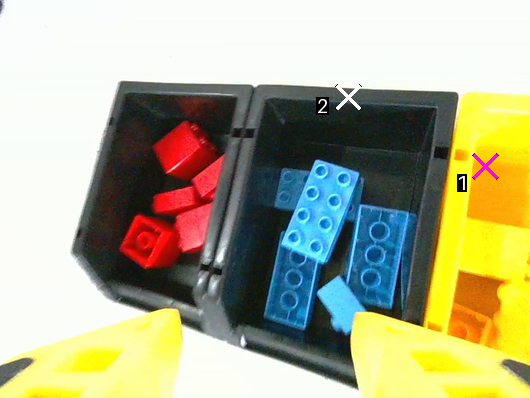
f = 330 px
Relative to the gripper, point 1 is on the right.
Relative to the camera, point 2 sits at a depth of 19.3 centimetres.
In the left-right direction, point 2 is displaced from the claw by 4.7 centimetres right.
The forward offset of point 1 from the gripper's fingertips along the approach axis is 14.9 centimetres.
